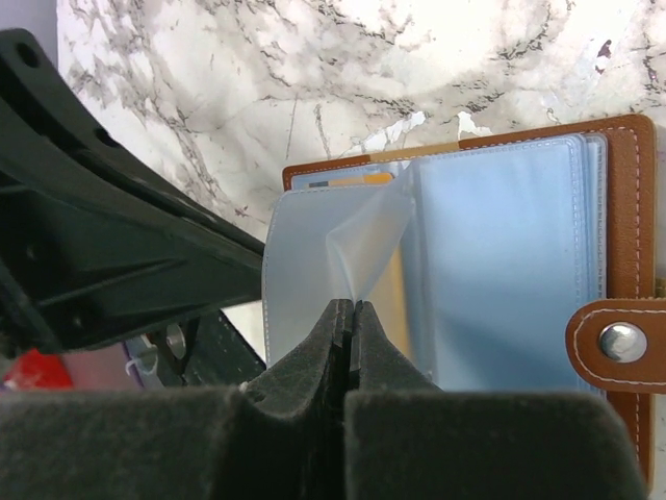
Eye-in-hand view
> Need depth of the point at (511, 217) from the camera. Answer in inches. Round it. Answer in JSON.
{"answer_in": 5}
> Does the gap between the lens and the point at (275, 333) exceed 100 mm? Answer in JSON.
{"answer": true}
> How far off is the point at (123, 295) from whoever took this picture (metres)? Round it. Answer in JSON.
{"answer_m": 0.17}
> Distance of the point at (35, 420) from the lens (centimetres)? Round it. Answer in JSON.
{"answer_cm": 3}
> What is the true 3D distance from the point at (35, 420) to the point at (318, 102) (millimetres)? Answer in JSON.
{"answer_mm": 187}
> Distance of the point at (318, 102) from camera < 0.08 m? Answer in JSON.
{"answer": false}
